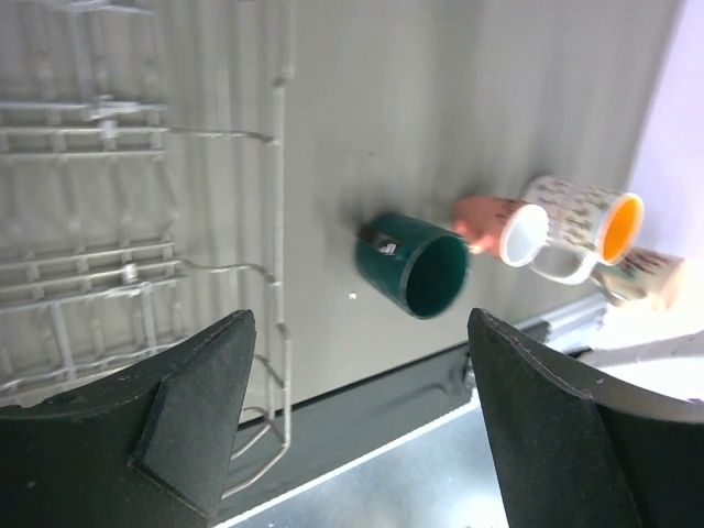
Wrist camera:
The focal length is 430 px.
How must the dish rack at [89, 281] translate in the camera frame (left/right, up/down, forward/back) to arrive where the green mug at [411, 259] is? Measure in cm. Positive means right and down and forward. (24.5, -1.7, 6.6)
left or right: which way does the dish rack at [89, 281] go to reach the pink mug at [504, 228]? right
